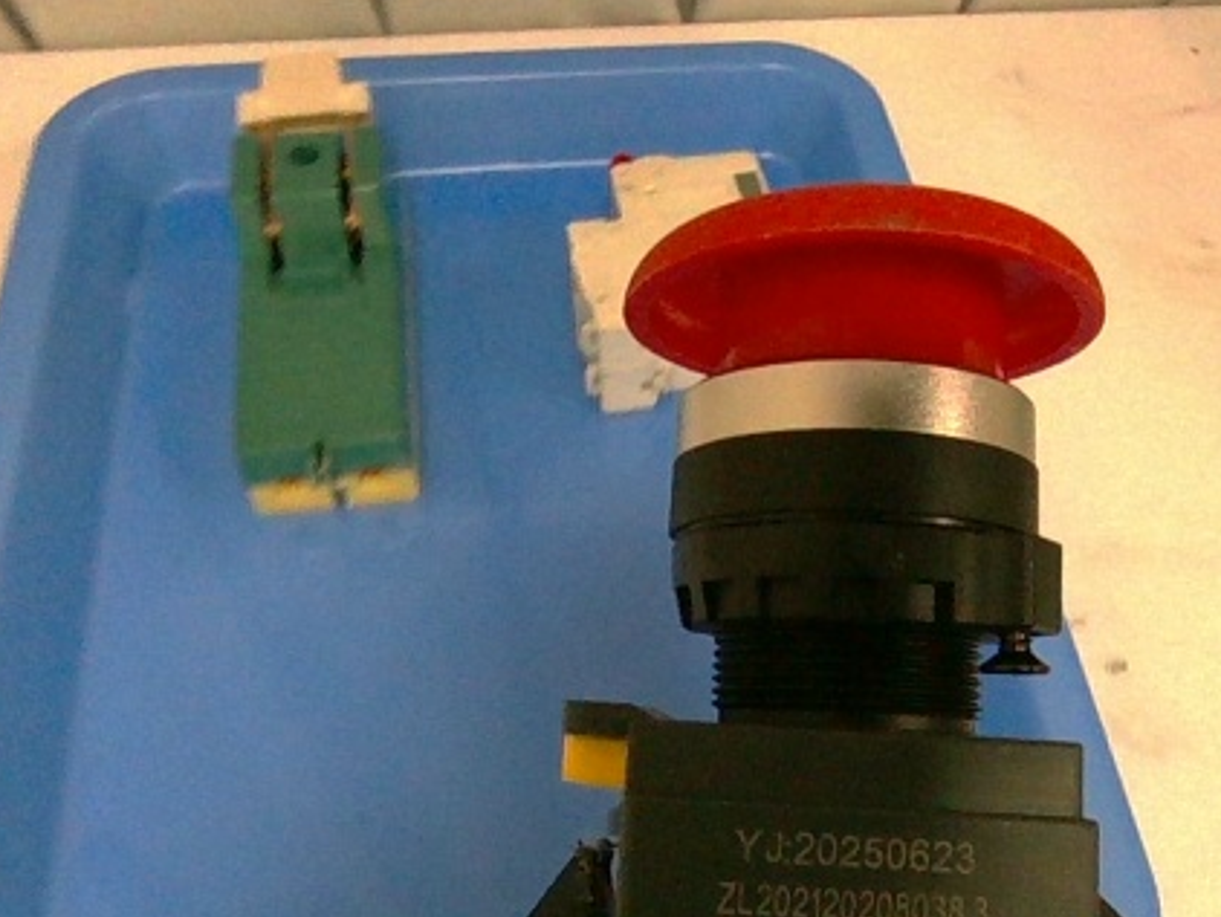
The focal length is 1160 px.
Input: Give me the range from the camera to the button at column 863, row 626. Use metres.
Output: 0.077
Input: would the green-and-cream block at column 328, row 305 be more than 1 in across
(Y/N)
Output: Y
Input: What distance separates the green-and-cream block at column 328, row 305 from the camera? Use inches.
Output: 12.0
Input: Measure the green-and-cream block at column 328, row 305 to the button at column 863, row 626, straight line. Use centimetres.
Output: 26.6
